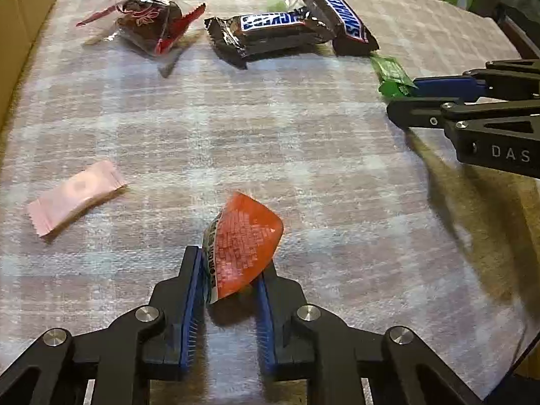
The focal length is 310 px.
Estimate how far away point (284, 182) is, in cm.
14.9
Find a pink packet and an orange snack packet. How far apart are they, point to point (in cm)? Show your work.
Pink packet: at (82, 190), depth ≈ 13.1 cm
Orange snack packet: at (239, 242), depth ≈ 10.0 cm
Difference in the image plane ≈ 7.2 cm
Depth difference = 13.1 - 10.0 = 3.1 cm
Straight-line distance = √(difference in the image plane² + depth difference²) = √(7.2² + 3.1²) = 7.8 cm
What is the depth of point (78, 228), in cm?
12.7
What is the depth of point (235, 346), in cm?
11.2
